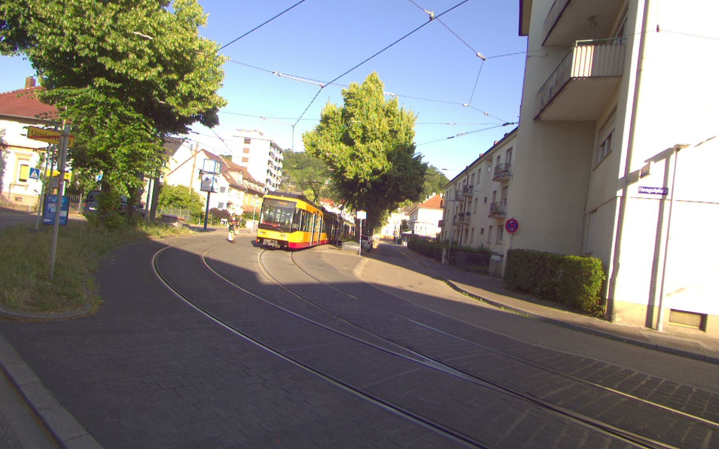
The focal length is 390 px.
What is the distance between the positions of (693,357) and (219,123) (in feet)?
71.9

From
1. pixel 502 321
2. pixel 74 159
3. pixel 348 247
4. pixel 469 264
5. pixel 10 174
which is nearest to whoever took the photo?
pixel 502 321

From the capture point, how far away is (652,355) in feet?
24.7

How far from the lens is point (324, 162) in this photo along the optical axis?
111ft

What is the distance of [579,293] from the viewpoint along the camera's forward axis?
11.3 m

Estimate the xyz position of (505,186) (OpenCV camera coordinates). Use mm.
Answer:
(11357, -2833, 30578)

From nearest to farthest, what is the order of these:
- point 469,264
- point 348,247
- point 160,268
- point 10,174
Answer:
point 160,268, point 469,264, point 348,247, point 10,174

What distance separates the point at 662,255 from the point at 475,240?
1114 inches

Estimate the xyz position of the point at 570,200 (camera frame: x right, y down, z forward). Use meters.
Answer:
(8.36, -0.93, 15.65)

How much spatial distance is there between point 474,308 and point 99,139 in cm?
1461

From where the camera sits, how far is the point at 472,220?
40.6 meters

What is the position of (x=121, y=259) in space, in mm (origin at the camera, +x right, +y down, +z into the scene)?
(-6529, 916, 10802)

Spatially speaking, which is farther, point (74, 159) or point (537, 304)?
point (74, 159)

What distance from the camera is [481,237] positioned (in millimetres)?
37783

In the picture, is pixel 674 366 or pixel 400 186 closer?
pixel 674 366

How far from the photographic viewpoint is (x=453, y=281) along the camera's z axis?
1761cm

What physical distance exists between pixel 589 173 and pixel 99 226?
19356 millimetres

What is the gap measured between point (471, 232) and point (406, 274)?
929 inches

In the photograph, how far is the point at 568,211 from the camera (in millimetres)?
15637

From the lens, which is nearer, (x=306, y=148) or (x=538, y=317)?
(x=538, y=317)

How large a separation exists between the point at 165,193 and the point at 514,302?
49.1 metres

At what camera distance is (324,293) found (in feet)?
30.8

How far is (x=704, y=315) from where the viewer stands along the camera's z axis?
32.3 ft
